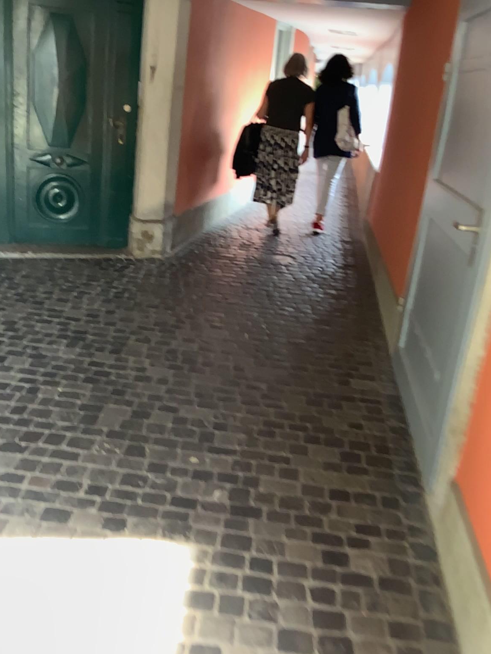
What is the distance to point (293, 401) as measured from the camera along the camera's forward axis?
325 centimetres

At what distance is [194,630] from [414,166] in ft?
12.3

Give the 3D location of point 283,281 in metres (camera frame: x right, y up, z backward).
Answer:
(0.28, 0.34, -4.95)

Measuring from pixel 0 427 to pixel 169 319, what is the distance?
152cm

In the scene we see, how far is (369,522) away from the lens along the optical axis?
241 cm

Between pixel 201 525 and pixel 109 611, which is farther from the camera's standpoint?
pixel 201 525

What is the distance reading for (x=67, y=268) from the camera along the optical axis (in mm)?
4860

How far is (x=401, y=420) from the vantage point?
3.14 meters

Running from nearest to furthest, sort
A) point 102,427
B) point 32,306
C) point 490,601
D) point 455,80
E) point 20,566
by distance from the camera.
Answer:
point 490,601, point 20,566, point 102,427, point 455,80, point 32,306

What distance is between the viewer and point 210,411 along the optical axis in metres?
3.09

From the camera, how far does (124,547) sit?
214 cm

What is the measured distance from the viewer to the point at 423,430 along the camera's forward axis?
279 cm

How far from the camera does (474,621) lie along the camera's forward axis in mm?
1965

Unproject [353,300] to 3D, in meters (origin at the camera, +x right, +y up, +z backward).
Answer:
(0.75, 0.19, -4.69)

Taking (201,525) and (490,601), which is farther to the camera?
(201,525)

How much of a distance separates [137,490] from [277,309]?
2165 millimetres

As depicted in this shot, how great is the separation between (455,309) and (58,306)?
2.49m

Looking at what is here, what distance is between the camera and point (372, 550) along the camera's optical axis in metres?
2.27

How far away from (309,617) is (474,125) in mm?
1913

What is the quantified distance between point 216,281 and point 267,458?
2.28 m

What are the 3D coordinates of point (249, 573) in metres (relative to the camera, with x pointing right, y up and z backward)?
(0.01, -0.77, -2.11)

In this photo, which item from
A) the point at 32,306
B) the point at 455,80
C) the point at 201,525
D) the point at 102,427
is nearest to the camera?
the point at 201,525

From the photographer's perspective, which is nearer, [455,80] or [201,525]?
[201,525]
